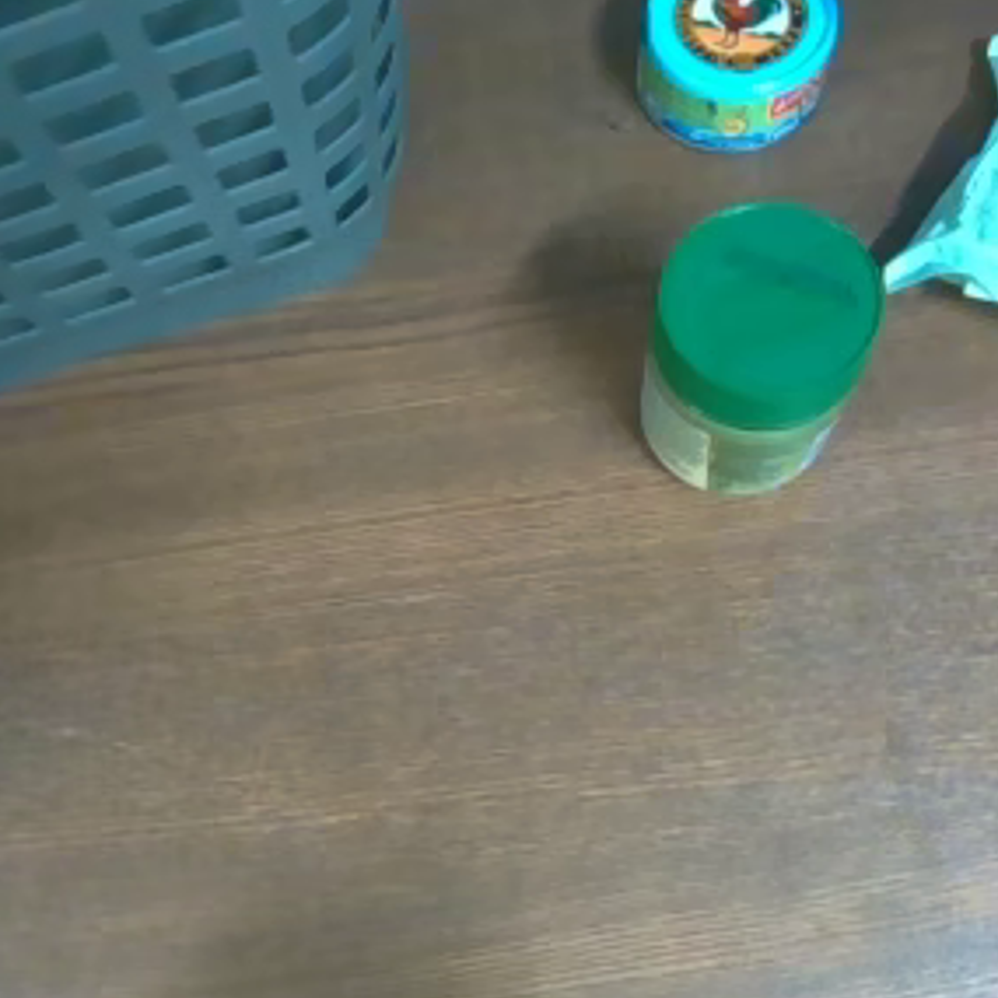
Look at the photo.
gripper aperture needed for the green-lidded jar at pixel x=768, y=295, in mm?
62 mm

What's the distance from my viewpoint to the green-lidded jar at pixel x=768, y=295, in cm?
33.9 cm

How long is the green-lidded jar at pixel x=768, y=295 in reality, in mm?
94 mm

